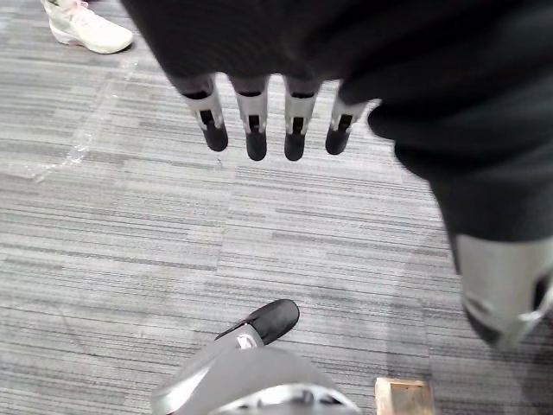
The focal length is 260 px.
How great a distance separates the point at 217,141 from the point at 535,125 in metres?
0.137

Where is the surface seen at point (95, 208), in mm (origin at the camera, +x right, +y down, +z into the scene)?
(-435, -16, 605)

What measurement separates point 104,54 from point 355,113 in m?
0.997

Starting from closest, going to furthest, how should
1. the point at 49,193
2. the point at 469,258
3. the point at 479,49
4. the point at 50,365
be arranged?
the point at 479,49 → the point at 469,258 → the point at 50,365 → the point at 49,193

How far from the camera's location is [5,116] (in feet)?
2.277

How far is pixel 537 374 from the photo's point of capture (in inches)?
19.74

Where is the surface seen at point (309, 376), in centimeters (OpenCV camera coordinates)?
(1.3, 8.2, 13.4)

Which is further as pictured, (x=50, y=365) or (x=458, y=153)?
(x=50, y=365)

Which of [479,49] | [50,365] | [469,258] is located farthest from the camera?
[50,365]

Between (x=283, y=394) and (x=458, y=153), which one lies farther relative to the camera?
(x=283, y=394)

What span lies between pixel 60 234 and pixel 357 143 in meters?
0.755

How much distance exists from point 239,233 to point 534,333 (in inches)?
25.73

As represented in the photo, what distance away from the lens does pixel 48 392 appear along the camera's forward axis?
1.515ft

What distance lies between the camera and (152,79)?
771 millimetres

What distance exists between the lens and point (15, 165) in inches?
25.14

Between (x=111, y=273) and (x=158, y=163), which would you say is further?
(x=158, y=163)

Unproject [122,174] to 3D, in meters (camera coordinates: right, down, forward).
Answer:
(-0.398, -0.102, 0.645)

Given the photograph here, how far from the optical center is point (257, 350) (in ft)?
0.595

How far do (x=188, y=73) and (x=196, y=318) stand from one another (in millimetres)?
528

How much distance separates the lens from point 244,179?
664 millimetres

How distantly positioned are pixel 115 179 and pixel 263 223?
1.239 ft

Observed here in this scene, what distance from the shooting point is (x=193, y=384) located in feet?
0.727

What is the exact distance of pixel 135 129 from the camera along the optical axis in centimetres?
70.1
